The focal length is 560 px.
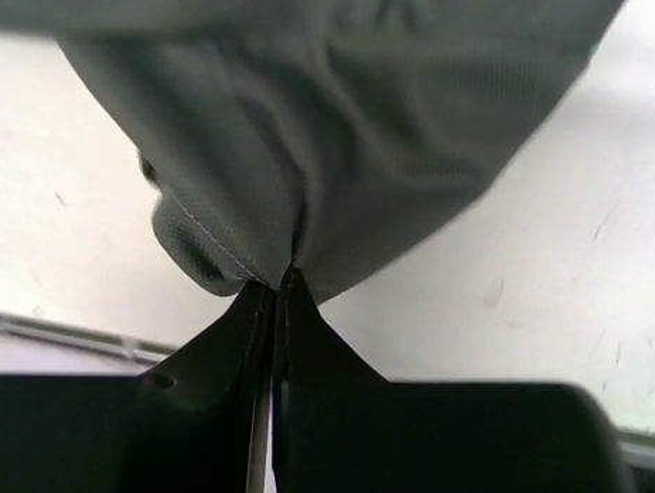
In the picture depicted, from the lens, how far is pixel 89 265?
239 mm

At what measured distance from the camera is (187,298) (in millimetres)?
242

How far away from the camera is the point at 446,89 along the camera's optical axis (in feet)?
0.619

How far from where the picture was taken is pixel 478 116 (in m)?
0.191

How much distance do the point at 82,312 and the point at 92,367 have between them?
2.9 centimetres

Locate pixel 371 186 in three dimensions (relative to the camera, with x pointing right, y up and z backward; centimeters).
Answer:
(1.6, 2.2, -20.3)

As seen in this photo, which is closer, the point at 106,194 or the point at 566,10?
the point at 566,10

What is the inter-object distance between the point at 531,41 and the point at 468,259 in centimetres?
8.3

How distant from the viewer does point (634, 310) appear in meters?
0.222

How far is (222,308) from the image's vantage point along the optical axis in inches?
9.54

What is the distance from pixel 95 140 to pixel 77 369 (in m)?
0.116

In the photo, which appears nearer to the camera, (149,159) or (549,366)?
(149,159)

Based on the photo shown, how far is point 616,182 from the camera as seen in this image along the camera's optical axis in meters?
0.199

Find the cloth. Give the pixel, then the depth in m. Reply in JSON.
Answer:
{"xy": [317, 156], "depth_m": 0.197}

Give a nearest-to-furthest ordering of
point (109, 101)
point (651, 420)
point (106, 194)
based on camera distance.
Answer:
point (109, 101)
point (106, 194)
point (651, 420)

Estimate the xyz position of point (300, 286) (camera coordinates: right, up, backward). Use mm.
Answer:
(-6, -9, -127)

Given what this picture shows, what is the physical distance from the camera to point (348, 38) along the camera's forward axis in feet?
0.617
